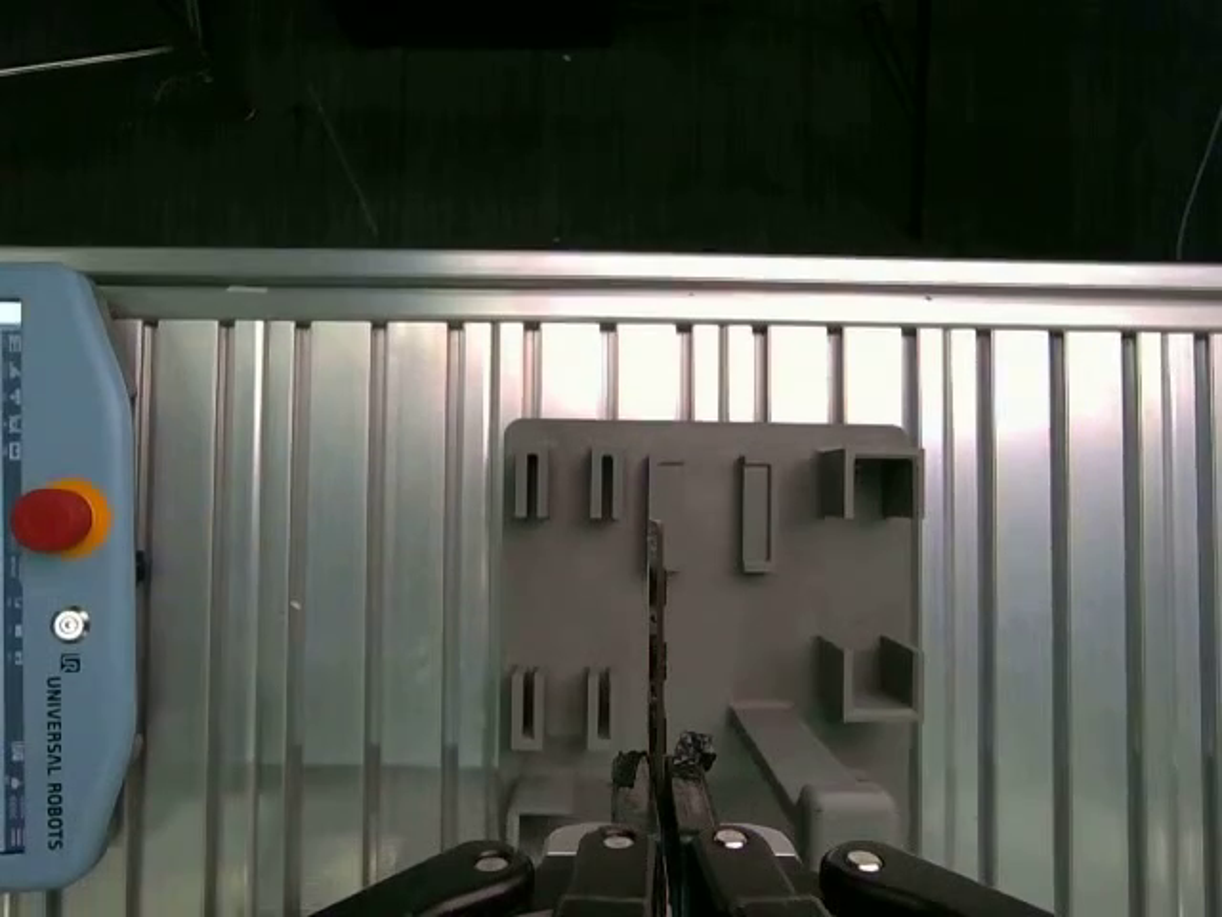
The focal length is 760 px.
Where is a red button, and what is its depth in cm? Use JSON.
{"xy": [52, 520], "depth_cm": 33.2}
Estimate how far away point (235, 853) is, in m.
0.38
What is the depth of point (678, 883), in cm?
12.9
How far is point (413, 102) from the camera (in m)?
1.18
